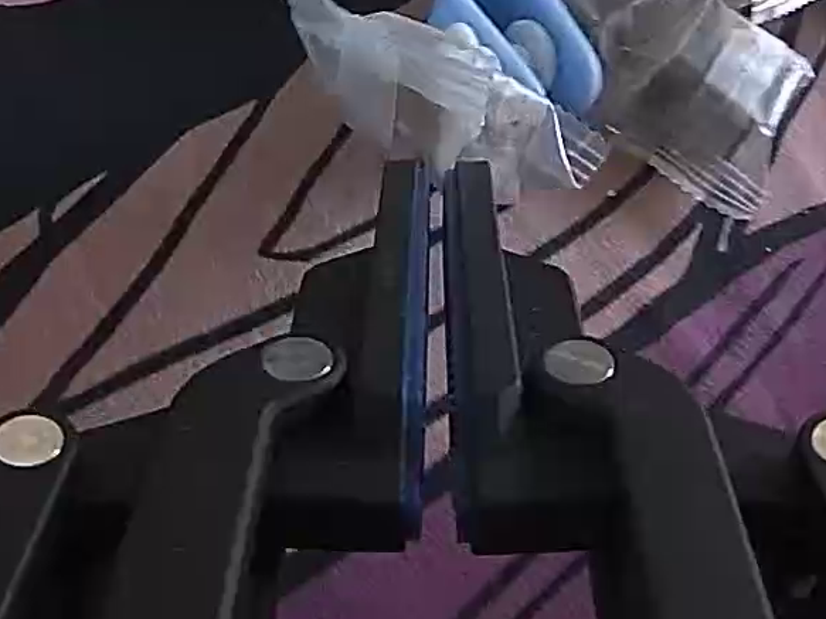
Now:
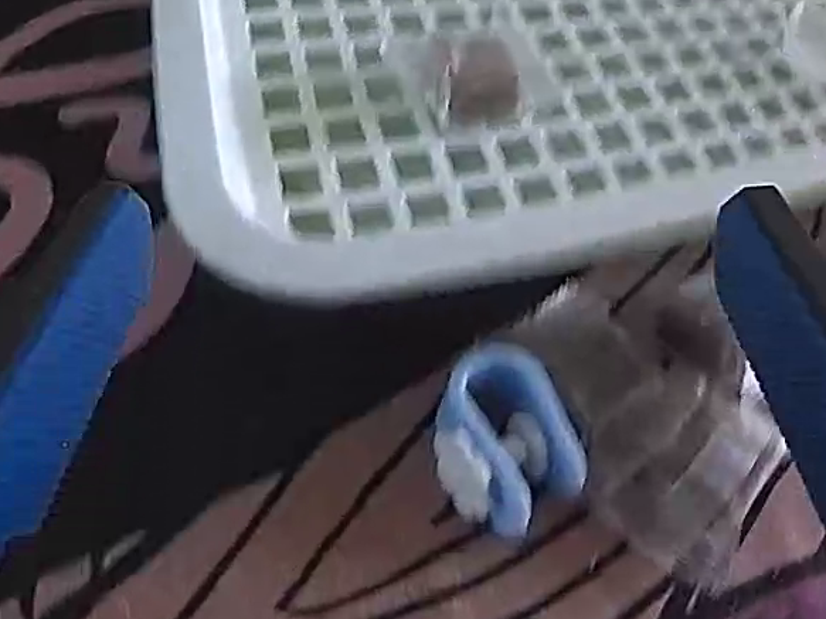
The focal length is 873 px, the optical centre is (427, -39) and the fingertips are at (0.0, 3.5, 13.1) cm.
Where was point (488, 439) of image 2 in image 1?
[491, 33]
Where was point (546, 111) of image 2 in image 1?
out of view
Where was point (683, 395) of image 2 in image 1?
[691, 2]
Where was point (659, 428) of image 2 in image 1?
[670, 34]
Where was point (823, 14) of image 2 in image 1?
out of view
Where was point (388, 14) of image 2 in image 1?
out of view
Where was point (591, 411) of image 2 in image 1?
[597, 12]
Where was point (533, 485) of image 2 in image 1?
[545, 86]
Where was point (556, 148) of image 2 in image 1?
out of view
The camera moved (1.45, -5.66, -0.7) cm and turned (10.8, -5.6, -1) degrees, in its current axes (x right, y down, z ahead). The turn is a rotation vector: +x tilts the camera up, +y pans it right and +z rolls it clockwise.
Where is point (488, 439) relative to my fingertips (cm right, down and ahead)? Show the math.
Same point in image 1: (491, 33)
Lens distortion: too large to triangulate
Depth by eye ≈ 16.5 cm
Right of the camera ≈ 1.3 cm
Down from the camera ≈ 10.1 cm
Offset = (right, down, depth) - fingertips = (1.3, 10.1, 16.5) - (0.0, 3.5, 13.1) = (1.3, 6.6, 3.4) cm
Would the fingertips close on that exact spot? no
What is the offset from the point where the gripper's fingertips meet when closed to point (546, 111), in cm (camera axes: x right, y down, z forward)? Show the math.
Same point in image 1: out of view, so can't triangulate
Depth by eye ≈ 26.4 cm
Right of the camera = (x - centre x) * depth / focal length = (546 - 427) * 26.4 / 873 = 3.6 cm
Down from the camera = (y - centre y) * depth / focal length = (111 - (-39)) * 26.4 / 873 = 4.5 cm
Offset = (right, down, depth) - fingertips = (3.6, 4.5, 26.4) - (0.0, 3.5, 13.1) = (3.6, 1.0, 13.3) cm
Would the fingertips close on that exact spot? no
